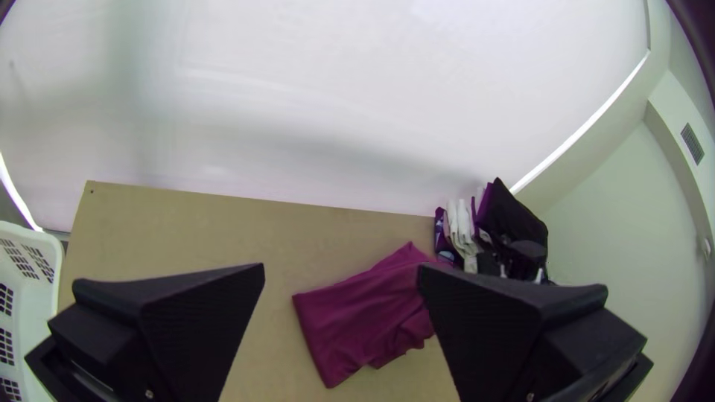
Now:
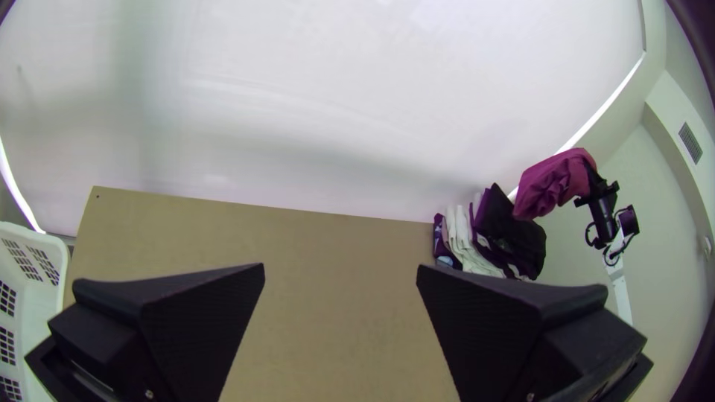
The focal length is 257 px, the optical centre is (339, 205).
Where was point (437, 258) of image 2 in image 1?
[438, 253]
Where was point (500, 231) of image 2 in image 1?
[502, 226]
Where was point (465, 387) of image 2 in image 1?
on the gripper
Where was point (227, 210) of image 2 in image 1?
[224, 204]
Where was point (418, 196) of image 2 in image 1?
[419, 190]
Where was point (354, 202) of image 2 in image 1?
[355, 195]
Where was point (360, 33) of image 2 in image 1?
[362, 21]
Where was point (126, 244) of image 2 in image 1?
[121, 240]
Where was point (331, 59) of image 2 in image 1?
[331, 48]
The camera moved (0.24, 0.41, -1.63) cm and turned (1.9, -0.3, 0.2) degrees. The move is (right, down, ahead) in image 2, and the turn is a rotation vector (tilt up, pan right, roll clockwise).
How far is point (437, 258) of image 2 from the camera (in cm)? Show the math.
Same point in image 1: (438, 253)
Lens distortion: small
With the camera's turn undone = (438, 253) rotated by (-1.9, 0.3, -0.2) degrees = (440, 262)
Disparity in y = 262 - 258 = 4 px, too small to triangulate
Estimated depth: about 68.7 cm
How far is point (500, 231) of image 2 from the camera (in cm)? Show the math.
Same point in image 1: (502, 226)
Lens distortion: too large to triangulate
Estimated depth: about 58.4 cm
